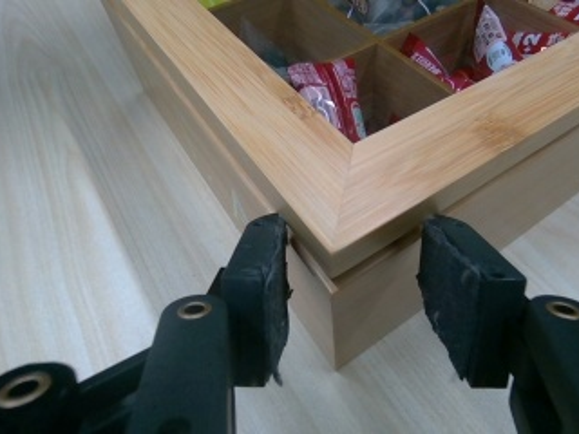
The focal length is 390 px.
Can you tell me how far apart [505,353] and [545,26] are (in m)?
0.157

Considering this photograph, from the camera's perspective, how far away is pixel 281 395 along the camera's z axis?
0.153 meters

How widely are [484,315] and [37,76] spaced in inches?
13.59

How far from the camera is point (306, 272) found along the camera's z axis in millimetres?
96

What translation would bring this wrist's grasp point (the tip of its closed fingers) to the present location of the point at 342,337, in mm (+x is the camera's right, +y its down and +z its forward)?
(-1, 30, 6)

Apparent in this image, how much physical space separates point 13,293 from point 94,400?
0.168 m

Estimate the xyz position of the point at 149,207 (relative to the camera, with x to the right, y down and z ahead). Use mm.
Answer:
(-75, -5, 217)

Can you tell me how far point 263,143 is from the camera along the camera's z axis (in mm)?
94

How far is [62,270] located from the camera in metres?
0.200

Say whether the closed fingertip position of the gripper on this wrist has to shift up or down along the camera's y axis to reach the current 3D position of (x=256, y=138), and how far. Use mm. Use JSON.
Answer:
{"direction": "up", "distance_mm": 25}

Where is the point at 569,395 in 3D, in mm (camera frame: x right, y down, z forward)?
(35, 23, 47)

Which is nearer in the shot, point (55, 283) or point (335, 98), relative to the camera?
point (335, 98)

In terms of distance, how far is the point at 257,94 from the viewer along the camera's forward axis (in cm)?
10.4

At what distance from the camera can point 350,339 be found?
12.7 centimetres

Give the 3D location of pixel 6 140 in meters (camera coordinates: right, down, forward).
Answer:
(-0.179, -0.049, 0.263)

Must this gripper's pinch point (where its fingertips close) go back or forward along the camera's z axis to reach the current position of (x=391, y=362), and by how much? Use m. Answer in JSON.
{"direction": "forward", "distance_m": 0.044}

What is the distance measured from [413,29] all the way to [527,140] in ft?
0.313

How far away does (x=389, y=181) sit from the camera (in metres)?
0.084

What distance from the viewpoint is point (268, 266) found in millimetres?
72

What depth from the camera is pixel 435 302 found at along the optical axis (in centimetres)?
8.3

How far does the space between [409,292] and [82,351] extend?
0.459 feet

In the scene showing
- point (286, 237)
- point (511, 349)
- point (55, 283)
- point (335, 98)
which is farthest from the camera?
point (55, 283)

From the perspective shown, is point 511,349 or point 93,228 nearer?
point 511,349

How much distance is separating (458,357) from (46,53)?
368 mm

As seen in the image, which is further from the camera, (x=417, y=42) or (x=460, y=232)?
(x=417, y=42)

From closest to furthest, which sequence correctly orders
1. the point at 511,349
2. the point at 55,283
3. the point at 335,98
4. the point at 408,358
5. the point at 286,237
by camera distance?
the point at 511,349
the point at 286,237
the point at 335,98
the point at 408,358
the point at 55,283

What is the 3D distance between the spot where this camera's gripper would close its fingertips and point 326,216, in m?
0.033
